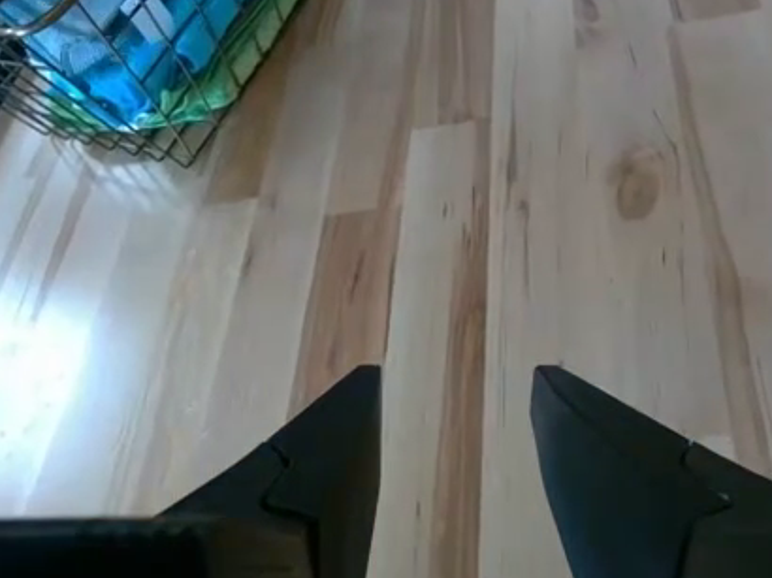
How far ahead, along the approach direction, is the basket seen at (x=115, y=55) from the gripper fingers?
~23.6 centimeters

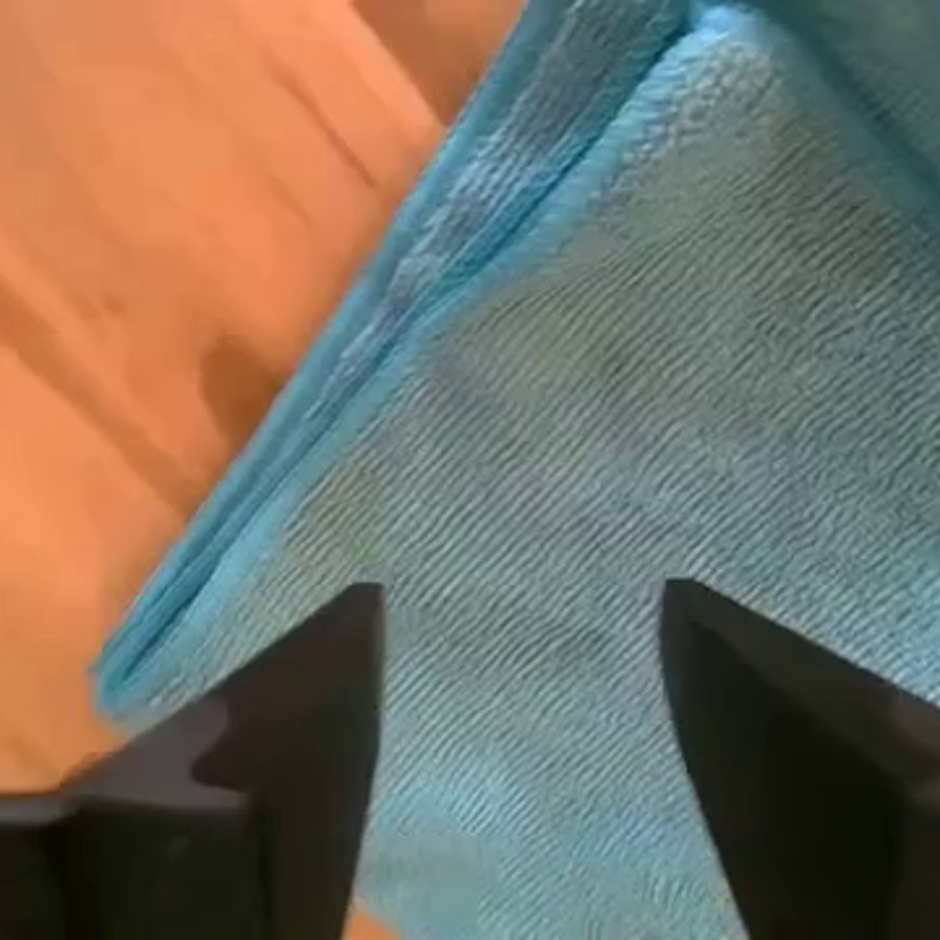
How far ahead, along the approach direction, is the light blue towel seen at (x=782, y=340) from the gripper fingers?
~5.8 centimeters

